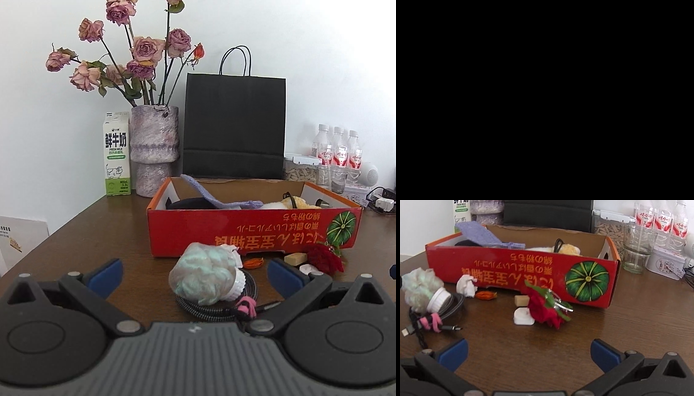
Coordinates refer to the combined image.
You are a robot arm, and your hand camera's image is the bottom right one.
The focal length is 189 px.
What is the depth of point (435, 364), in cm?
7.2
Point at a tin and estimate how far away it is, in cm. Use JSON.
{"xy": [665, 263], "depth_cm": 39.3}
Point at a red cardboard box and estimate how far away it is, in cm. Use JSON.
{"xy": [521, 267], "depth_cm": 26.1}
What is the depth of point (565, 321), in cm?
24.8
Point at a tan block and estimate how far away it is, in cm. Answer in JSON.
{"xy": [521, 300], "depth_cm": 26.1}
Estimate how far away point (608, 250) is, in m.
0.334
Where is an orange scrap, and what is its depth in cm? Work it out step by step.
Pixel: (486, 295)
Endpoints: (475, 294), (497, 296)
Size in pixels = sqrt((497 - 475)^2 + (296 - 294)^2) = 22 px
Real size ≈ 3.5 cm
Depth = focal length * real size / size in pixels = 189 * 3.5 / 22 = 30.1 cm
